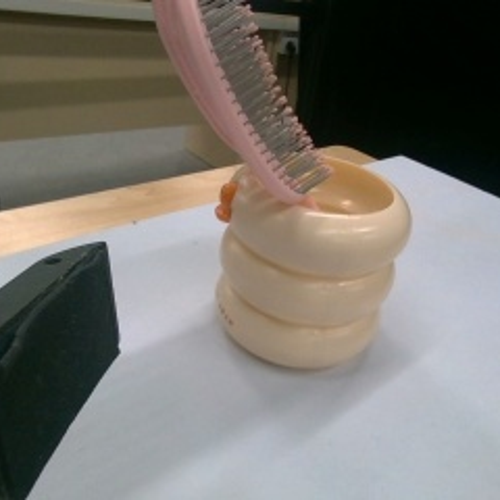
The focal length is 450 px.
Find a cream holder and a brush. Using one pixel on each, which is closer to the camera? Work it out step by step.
Cream holder: pixel (307, 280), depth ~ 22.8 cm
Brush: pixel (205, 63), depth ~ 15.8 cm
Comparison: 15.8 < 22.8
Closer to the camera: brush
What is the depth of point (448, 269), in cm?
38.3
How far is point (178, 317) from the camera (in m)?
0.284
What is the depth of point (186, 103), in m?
1.629
